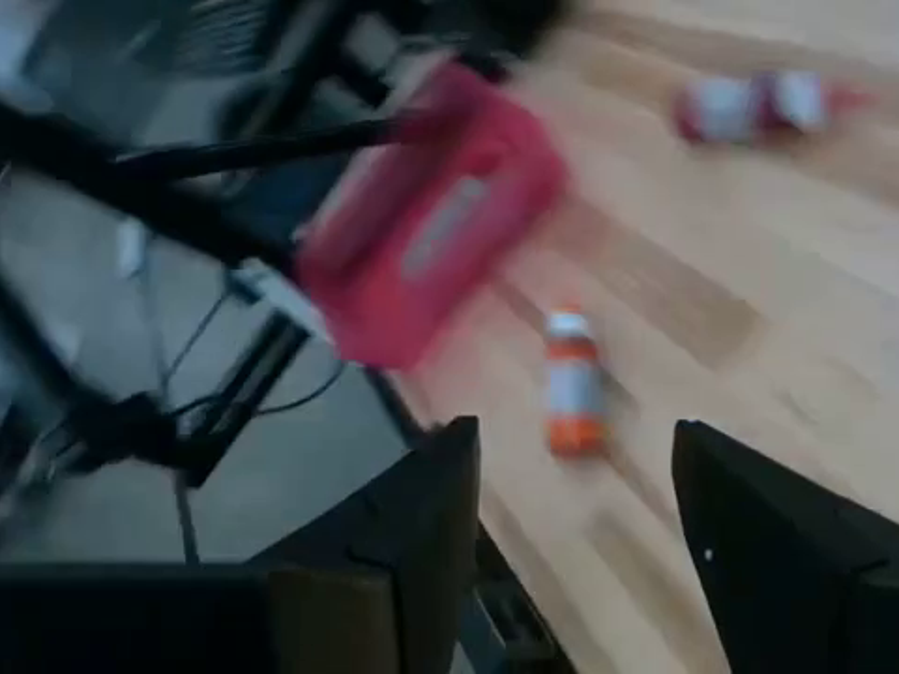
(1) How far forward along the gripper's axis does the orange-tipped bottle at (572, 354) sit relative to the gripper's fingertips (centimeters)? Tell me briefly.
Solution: The orange-tipped bottle at (572, 354): 28.2 cm.
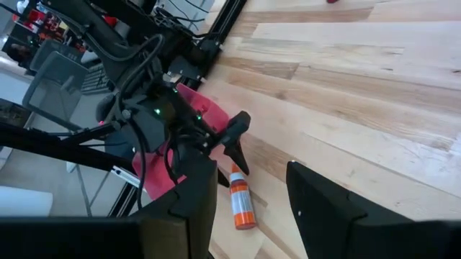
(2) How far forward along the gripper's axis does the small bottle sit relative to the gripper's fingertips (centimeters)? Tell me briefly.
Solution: The small bottle: 22.8 cm.
